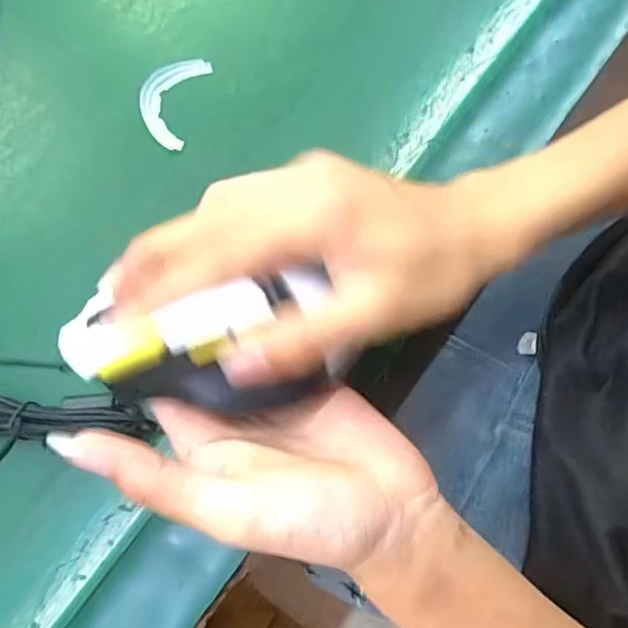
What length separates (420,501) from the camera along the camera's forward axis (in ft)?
0.76

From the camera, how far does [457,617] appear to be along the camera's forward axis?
223 mm

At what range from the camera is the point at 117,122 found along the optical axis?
0.36m

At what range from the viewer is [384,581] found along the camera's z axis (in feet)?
0.70

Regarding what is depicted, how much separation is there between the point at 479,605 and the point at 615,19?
0.36 metres

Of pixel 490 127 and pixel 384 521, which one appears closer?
pixel 384 521

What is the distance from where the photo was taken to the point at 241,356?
0.22m

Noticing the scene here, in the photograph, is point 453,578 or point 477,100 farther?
point 477,100

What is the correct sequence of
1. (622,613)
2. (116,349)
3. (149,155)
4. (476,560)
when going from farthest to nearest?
(149,155) > (622,613) > (476,560) > (116,349)

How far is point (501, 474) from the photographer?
0.32 m

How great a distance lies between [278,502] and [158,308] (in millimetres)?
82

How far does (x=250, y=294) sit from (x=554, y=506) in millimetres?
200

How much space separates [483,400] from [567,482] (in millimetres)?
85

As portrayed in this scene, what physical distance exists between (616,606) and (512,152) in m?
0.26

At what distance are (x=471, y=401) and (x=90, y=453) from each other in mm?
254

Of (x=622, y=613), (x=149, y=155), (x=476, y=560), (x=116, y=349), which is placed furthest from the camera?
(x=149, y=155)

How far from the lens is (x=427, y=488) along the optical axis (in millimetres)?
235

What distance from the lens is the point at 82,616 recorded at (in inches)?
11.03

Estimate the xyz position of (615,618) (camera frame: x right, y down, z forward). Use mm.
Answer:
(152, 153, 276)

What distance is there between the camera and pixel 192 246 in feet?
0.75

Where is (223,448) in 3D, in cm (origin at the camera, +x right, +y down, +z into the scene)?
(-3.5, 5.3, 22.6)

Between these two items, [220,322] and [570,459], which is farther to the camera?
[570,459]

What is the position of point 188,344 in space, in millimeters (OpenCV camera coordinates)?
(-45, 12, 214)
